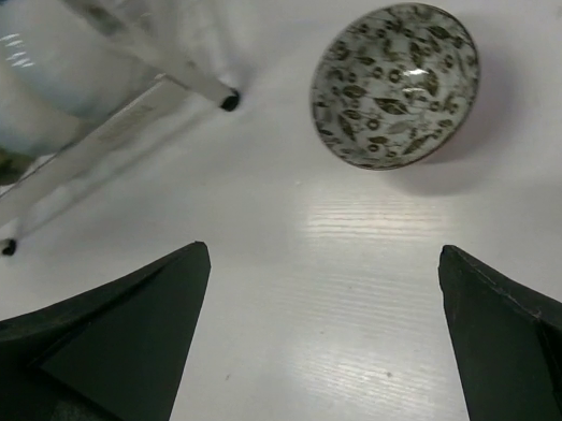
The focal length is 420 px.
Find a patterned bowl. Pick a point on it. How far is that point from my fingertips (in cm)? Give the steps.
Where the fingertips would meet: at (321, 254), depth ≈ 14.9 cm
Patterned bowl: at (395, 86), depth ≈ 32.7 cm
Ahead = object depth - fingertip depth = 32.7 - 14.9 = 17.8 cm
Right of the fingertips ≈ 5.1 cm
Down from the fingertips ≈ -10.8 cm
Total distance = √(ahead² + right² + down²) = √(17.8² + 5.1² + (-10.8)²) = 21.4 cm
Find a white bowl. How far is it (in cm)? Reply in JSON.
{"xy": [23, 124], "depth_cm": 38.3}
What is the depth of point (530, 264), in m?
0.274
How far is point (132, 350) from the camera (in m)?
0.096
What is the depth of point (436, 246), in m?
0.303
